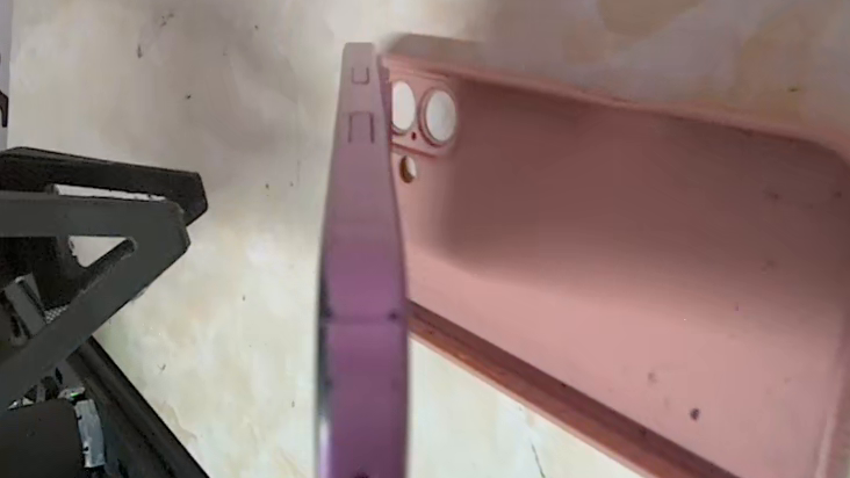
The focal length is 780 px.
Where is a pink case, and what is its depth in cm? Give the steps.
Pixel: (649, 255)
Endpoints: (587, 439), (647, 106)
Size in the image = √((647 − 587)² + (439 − 106)²) = 338 px
Physical size ≈ 7.4 cm
Depth = focal length × physical size ÷ size in the image = 780 × 7.4 ÷ 338 = 17.1 cm
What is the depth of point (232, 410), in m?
0.33
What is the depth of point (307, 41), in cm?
28.3
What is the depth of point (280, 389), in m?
0.30
